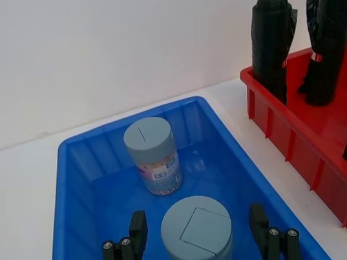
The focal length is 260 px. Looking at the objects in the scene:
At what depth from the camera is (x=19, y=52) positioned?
34.9 cm

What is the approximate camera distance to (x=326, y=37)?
0.299 m

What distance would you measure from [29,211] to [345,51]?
44.6 centimetres

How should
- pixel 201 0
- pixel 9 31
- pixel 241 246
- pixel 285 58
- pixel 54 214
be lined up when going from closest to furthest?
1. pixel 54 214
2. pixel 241 246
3. pixel 285 58
4. pixel 9 31
5. pixel 201 0

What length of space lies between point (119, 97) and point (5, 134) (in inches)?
7.35

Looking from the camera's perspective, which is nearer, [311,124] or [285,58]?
[285,58]

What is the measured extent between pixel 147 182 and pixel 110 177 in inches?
2.82

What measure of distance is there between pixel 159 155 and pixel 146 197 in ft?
0.244

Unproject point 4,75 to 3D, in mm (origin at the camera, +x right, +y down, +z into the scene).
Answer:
(-233, -75, 362)

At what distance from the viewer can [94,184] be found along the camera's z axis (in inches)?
12.79

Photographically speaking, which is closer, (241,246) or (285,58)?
(241,246)

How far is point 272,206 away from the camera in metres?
0.187

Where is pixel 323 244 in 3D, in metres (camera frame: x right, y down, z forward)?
(0.139, 0.107, 0.227)

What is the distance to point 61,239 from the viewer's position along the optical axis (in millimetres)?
200

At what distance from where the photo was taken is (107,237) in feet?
0.883

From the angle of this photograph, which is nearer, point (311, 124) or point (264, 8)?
point (264, 8)

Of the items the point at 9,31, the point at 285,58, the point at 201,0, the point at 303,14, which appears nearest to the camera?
the point at 285,58

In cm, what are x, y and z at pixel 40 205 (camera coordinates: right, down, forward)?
(-16.7, 9.5, 32.6)

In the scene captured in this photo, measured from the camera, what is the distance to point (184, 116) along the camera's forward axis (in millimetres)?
320

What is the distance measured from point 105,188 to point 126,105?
0.166 meters

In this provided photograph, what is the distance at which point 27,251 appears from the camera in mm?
283

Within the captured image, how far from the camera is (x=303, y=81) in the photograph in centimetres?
36.3
